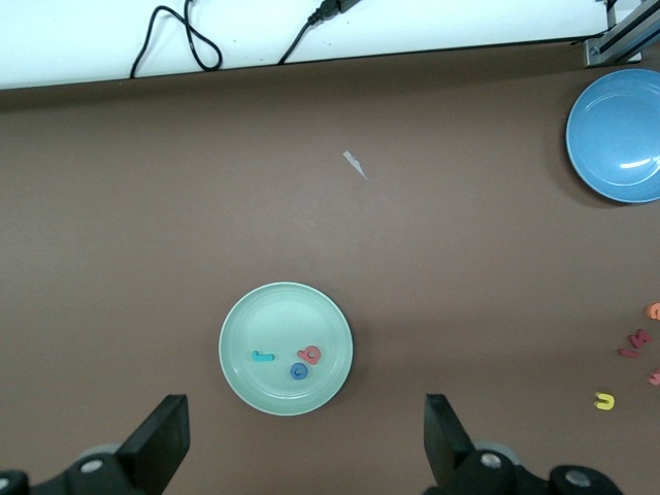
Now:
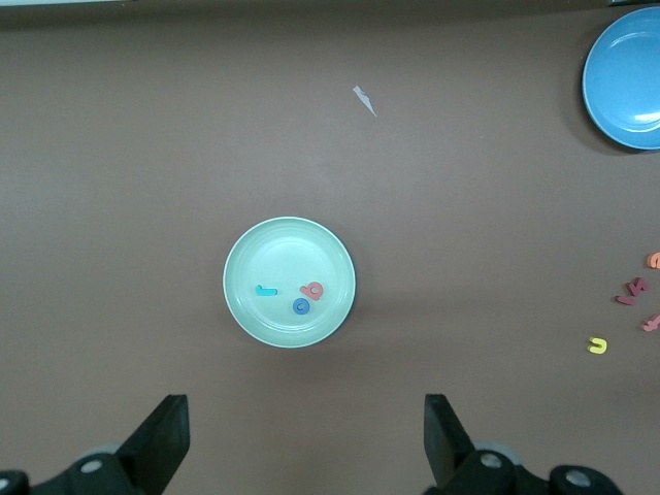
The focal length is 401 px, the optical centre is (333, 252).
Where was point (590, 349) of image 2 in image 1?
[597, 405]
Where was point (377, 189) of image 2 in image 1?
[371, 250]
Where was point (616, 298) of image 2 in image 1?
[618, 351]
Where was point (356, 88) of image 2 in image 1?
[346, 153]
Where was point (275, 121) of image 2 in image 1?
[268, 187]
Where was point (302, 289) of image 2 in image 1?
[299, 353]
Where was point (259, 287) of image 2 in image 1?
[255, 352]
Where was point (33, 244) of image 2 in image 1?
[27, 317]
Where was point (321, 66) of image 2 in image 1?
[311, 133]
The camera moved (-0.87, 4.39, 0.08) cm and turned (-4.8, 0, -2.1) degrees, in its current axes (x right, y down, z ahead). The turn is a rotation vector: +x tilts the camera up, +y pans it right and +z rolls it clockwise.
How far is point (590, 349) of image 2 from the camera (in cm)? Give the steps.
Same point in image 1: (597, 405)
Lens distortion: small
Without the rotation = (597, 405) rotated by (4.8, 0, 2.1) degrees = (584, 377)
Disparity in y = 377 - 349 = 28 px
Pixels from centre = 377 - 252 = 125 px
Depth = (focal length * move down - pixels from centre * move ahead) / disparity = (401 * 4.39 - 125 * 0.08) / 28 = (1760.39 - 10) / 28 = 1750.39 / 28 = 62.5 cm
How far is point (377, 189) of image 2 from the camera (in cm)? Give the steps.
Same point in image 1: (371, 250)
Lens distortion: small
Without the rotation = (371, 250) rotated by (4.8, 0, 2.1) degrees = (372, 218)
Disparity in y = 218 - 189 = 29 px
Pixels from centre = 218 - 252 = -34 px
Depth = (focal length * move down - pixels from centre * move ahead) / disparity = (401 * 4.39 - (-34) * 0.08) / 29 = (1760.39 - (-2.72)) / 29 = 1763.11 / 29 = 60.8 cm
